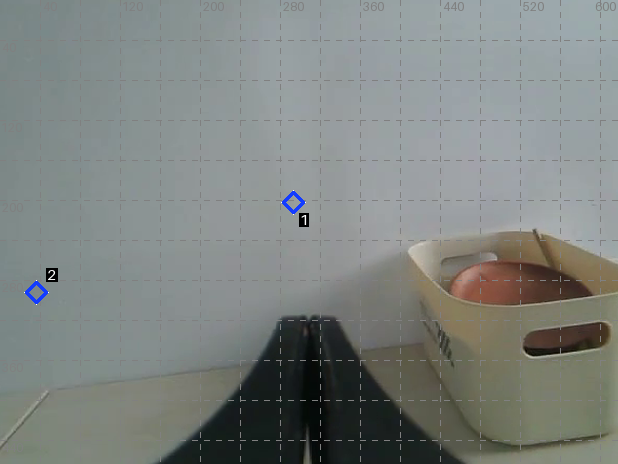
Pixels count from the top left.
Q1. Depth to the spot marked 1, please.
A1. about 65 centimetres

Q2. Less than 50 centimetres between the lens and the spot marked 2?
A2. no

